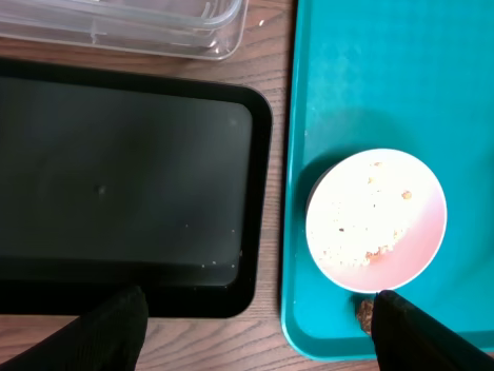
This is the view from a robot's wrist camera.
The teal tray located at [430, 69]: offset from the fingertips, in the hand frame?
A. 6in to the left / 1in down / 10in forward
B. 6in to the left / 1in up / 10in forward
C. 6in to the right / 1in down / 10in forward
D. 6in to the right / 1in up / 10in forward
D
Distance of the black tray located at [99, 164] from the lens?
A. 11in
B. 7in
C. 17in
A
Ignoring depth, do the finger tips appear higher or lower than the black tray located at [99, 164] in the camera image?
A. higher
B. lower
B
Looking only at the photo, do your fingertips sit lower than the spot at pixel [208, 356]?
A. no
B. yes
A
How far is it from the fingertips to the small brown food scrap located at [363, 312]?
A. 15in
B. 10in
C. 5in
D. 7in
B
